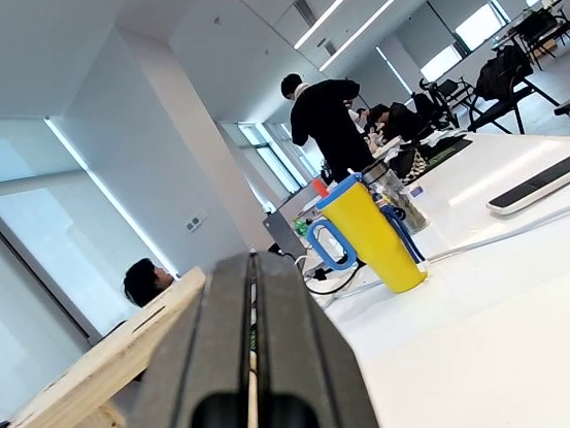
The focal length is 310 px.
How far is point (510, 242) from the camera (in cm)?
43.3
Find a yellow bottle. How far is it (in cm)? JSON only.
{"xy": [356, 221], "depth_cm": 49.9}
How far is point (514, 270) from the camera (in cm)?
37.9
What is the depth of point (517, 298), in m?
0.338
